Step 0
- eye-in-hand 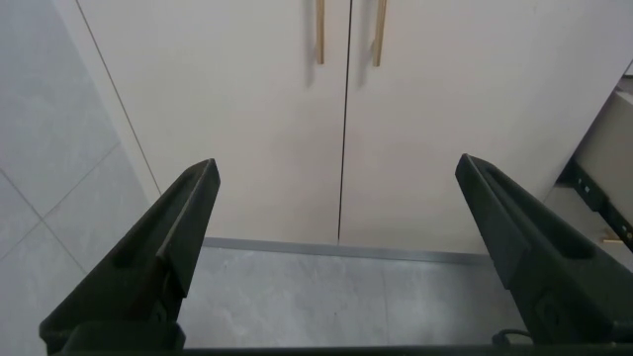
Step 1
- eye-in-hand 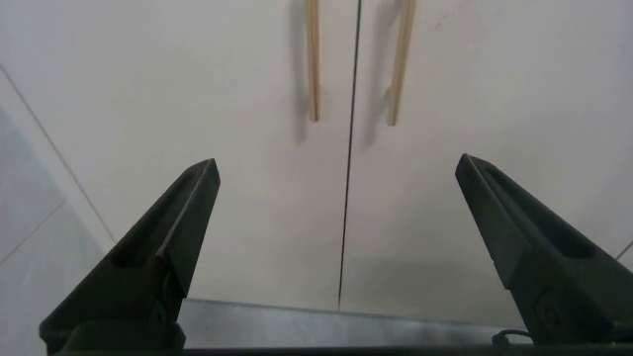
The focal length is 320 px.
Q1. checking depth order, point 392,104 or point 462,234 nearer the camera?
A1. Point 392,104.

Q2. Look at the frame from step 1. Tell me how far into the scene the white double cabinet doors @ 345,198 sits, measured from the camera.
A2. ~0.447 metres.

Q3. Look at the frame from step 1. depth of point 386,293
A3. ~0.607 metres.

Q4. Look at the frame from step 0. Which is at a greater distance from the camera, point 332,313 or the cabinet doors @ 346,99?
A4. Point 332,313.

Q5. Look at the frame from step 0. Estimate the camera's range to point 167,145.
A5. ~0.654 metres.

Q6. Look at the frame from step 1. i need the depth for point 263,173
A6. ~0.431 metres.

